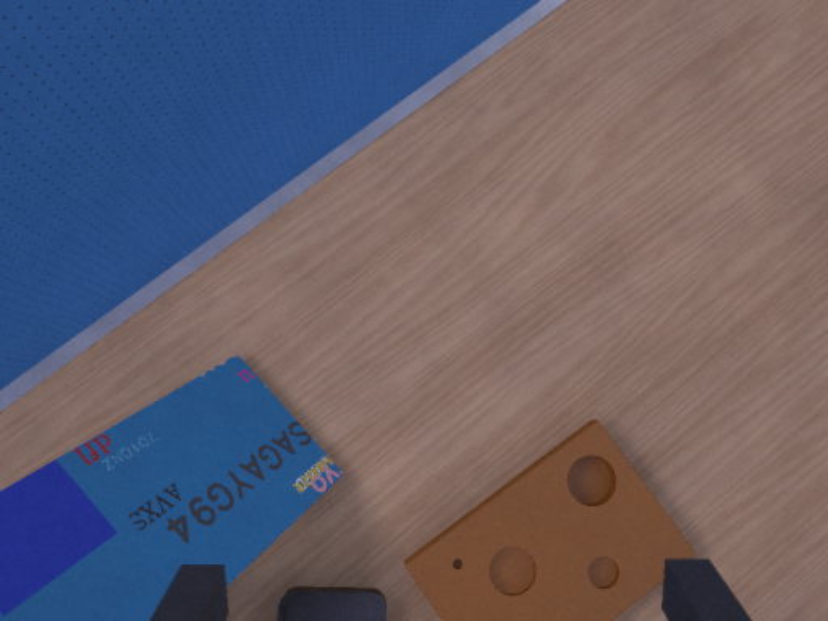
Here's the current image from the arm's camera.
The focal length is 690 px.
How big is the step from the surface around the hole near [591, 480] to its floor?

0.01 m

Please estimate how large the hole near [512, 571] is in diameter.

0.02 m

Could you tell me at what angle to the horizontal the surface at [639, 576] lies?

0°

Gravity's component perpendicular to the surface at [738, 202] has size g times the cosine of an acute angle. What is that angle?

0°

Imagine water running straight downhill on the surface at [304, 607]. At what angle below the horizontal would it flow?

0°

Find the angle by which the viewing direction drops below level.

81°

